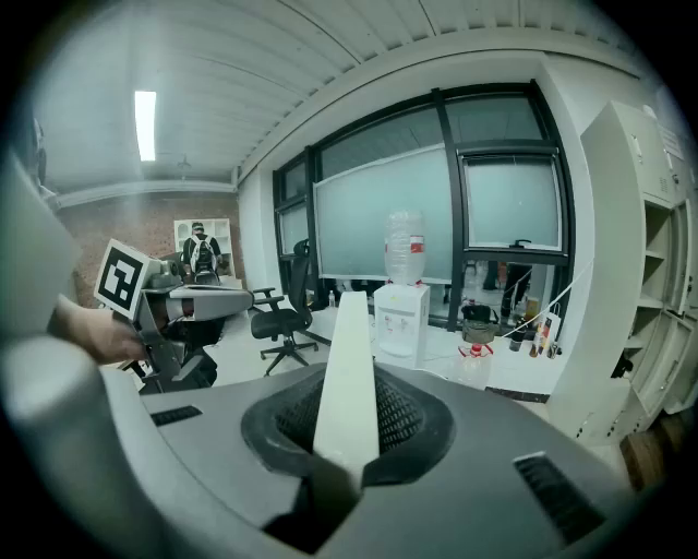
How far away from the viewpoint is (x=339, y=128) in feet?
5.08

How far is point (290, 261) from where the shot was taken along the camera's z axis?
2.68 m

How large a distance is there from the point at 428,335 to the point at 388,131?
6.719 ft

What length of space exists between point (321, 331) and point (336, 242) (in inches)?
42.91

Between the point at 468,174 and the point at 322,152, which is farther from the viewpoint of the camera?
the point at 322,152

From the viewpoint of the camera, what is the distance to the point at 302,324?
1488 millimetres

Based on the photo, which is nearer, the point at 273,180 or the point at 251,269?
the point at 273,180

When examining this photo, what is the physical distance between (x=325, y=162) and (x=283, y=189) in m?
1.00

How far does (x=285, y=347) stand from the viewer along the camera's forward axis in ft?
5.08

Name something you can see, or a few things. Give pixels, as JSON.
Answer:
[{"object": "flat white handle", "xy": [352, 326]}]

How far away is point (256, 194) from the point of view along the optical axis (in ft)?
7.60

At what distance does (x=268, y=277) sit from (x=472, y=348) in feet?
9.13

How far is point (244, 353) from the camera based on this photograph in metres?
1.68

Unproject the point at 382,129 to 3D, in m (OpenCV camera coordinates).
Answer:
(0.313, -1.624, 1.388)

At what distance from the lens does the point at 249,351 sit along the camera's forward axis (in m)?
1.72

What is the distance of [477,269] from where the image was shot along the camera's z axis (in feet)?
4.04

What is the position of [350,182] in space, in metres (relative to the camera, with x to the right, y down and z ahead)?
(-0.027, -1.091, 1.682)

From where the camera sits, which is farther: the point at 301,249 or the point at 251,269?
the point at 251,269
